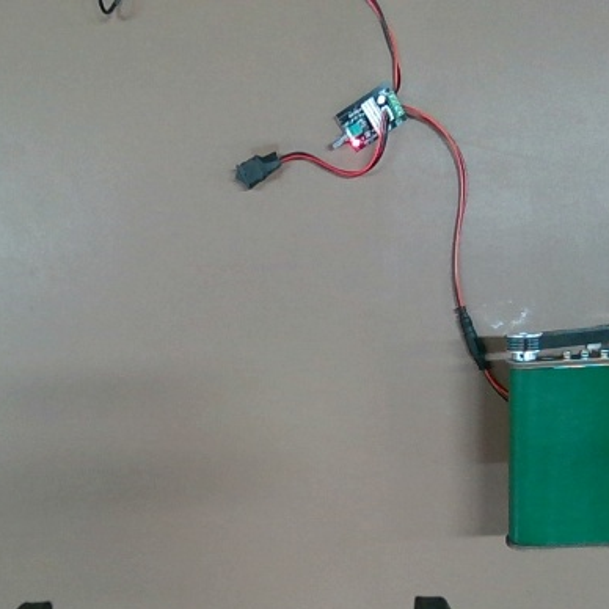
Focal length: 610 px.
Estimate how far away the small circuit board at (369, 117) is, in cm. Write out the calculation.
True size ≈ 6.3 cm
Edge pixels: (333, 142), (398, 99)
Apparent size = sqrt((398 - 333)^2 + (142 - 99)^2) = 78 px
Distance from the camera = focal length * true size / apparent size = 610 * 6.3 / 78 = 49.3 cm
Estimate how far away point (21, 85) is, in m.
0.53
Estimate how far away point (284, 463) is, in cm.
57.5
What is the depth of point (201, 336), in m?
0.56
